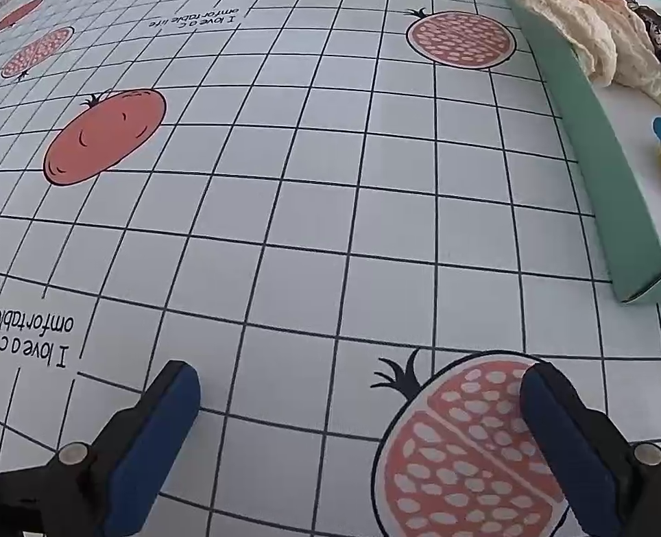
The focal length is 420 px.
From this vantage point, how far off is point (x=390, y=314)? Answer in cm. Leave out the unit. 12.9
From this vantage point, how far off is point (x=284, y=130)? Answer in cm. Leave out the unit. 17.3
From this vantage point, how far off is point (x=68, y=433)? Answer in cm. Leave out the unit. 11.4
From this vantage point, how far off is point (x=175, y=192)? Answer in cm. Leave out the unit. 15.9
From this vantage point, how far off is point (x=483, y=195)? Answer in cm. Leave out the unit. 15.0
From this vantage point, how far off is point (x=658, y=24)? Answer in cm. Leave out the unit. 14.6
